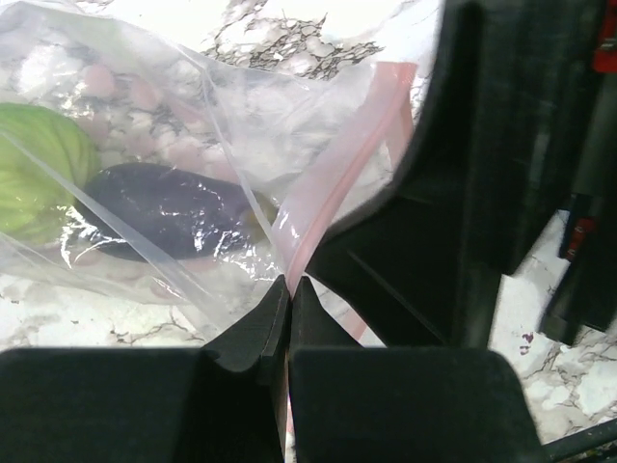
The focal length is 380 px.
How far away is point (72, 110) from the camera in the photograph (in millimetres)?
324

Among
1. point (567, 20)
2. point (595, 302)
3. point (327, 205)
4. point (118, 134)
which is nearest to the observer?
point (567, 20)

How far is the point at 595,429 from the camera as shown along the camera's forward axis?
0.330 metres

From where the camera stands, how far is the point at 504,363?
0.110 ft

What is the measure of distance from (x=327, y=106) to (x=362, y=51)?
58 mm

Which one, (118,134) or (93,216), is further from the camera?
(118,134)

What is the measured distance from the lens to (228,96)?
0.327 meters

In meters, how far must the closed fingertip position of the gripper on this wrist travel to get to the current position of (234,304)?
0.189

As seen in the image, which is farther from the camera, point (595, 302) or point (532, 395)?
point (532, 395)

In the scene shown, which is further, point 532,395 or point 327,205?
point 532,395

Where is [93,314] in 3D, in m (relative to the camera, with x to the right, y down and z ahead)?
(-0.187, 0.068, 0.322)

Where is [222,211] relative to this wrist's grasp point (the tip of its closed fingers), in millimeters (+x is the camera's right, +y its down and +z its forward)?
(-69, -39, 169)

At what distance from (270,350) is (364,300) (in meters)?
0.062

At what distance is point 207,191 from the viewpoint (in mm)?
320

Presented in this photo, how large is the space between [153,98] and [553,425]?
453 mm

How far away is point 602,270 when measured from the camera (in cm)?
9.2

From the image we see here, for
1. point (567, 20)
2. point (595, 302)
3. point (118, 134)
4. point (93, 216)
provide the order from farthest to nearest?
1. point (118, 134)
2. point (93, 216)
3. point (595, 302)
4. point (567, 20)

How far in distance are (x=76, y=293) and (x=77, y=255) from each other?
0.036 meters

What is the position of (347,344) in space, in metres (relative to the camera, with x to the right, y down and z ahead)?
(0.008, 0.023, 0.081)

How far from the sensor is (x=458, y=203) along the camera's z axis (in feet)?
0.266

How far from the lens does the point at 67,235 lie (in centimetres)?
30.4

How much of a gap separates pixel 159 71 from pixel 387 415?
0.363 metres

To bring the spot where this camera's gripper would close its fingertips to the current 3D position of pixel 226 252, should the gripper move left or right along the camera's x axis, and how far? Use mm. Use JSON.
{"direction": "left", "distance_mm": 65}

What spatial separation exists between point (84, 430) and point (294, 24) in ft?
1.186

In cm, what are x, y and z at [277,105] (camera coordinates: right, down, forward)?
(-3.0, -11.4, 32.8)

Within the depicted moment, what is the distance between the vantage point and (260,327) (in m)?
0.091

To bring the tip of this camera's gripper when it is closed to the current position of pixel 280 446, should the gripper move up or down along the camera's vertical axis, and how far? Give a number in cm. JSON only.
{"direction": "down", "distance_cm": 2.1}
